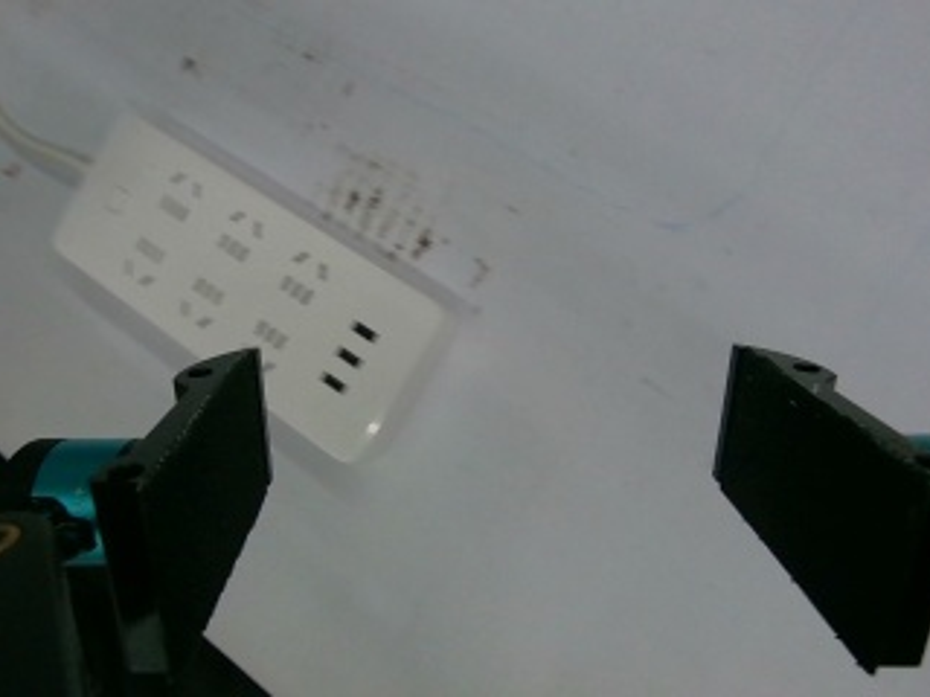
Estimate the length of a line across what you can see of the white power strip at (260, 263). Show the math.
Real span ≈ 8.5 cm
Opposite edges: (200, 355), (295, 212)
Apparent span = √((295 − 200)² + (355 − 212)²) = 172 px
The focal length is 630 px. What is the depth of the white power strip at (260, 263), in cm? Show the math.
Depth = focal length × real span / apparent span = 630 × 8.5 / 172 = 31.1 cm
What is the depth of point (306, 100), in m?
0.339
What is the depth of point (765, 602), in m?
0.267
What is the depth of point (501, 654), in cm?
29.5
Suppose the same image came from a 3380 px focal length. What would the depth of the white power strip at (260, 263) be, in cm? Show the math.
Depth = focal length × real span / apparent span = 3380 × 8.5 / 172 = 167.0 cm
